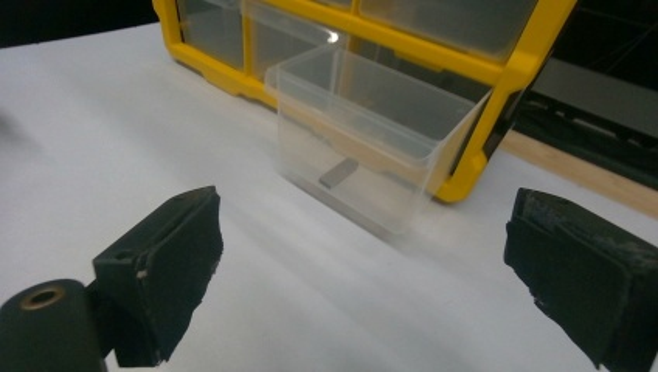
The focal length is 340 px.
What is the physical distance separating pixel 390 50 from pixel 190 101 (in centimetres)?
22.2

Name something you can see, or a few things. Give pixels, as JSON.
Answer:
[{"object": "clear drawer", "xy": [373, 140]}]

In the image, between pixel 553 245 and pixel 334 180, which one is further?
pixel 334 180

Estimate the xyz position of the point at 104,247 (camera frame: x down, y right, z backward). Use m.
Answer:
(0.040, -0.146, -0.219)

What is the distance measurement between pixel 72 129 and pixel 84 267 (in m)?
0.161

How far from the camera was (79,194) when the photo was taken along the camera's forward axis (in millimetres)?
248

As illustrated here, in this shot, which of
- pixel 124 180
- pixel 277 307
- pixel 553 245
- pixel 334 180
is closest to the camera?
pixel 553 245

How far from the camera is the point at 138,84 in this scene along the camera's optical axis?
37.1 centimetres

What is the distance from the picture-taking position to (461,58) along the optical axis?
22.6cm

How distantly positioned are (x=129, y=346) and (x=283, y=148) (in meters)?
0.196

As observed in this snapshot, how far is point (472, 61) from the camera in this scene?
0.730 feet

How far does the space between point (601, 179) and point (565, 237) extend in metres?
0.404

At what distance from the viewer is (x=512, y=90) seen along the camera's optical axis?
212 millimetres

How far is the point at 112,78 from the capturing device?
375 mm

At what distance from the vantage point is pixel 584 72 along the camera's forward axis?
4.341 ft

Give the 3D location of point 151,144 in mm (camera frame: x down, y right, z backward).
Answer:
(-37, -158, -300)

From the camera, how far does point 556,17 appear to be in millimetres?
184

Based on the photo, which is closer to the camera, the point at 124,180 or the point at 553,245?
the point at 553,245
